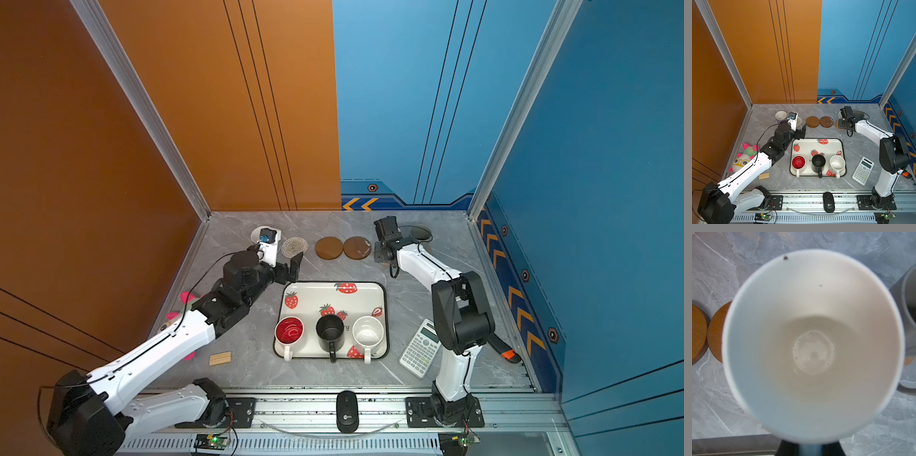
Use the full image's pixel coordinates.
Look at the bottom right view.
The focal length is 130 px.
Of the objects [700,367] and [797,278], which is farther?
[700,367]

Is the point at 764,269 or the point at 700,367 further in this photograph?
the point at 700,367

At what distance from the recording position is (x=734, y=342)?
6.4 centimetres

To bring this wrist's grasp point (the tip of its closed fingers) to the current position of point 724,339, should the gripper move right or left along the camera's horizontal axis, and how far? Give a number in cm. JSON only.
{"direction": "left", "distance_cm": 4.2}

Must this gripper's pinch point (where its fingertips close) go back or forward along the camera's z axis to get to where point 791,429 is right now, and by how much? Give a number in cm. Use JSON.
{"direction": "back", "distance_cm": 4.0}

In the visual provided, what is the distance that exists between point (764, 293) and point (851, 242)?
283mm

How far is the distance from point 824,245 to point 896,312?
0.27 m

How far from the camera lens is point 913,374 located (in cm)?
20.1

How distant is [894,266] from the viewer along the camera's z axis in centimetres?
24.1

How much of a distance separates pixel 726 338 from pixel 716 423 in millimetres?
205

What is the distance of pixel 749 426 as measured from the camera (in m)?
0.20

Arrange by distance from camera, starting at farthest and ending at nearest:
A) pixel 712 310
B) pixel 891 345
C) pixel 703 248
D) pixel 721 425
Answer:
pixel 703 248 > pixel 712 310 > pixel 721 425 > pixel 891 345

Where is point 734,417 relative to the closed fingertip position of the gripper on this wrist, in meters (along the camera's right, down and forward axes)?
(-0.109, 0.056, 0.106)

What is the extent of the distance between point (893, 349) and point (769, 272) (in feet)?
0.23

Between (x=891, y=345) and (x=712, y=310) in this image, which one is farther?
(x=712, y=310)

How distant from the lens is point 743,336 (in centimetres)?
6.9

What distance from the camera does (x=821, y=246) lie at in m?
0.26

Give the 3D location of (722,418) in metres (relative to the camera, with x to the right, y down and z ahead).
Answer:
(-0.121, 0.105, 0.202)

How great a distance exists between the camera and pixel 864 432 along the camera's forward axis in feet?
0.62

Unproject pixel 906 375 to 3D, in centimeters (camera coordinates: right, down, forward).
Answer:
(17.3, 5.0, 20.2)

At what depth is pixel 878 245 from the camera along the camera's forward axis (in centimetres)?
25.1

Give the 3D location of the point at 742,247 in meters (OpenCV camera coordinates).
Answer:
(-0.124, -0.185, 0.260)

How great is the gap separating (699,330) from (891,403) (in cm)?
33.1

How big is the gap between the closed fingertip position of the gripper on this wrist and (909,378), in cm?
20.1

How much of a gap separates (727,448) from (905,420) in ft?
0.89

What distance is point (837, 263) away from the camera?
0.207ft

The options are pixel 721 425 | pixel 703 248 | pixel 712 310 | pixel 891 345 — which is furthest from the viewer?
pixel 703 248
